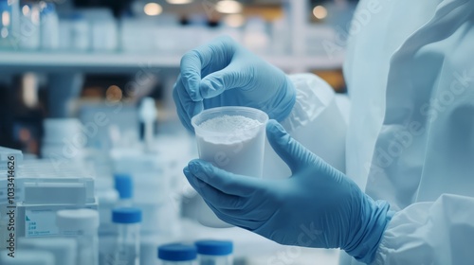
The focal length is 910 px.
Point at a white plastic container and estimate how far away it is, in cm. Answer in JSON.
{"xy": [230, 145], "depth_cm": 80.5}
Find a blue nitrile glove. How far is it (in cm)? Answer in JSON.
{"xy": [230, 81], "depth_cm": 87.4}
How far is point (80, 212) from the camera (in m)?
0.881
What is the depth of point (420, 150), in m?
0.893
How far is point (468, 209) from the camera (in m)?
0.814
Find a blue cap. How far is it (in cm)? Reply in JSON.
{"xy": [177, 252], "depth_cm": 92.8}
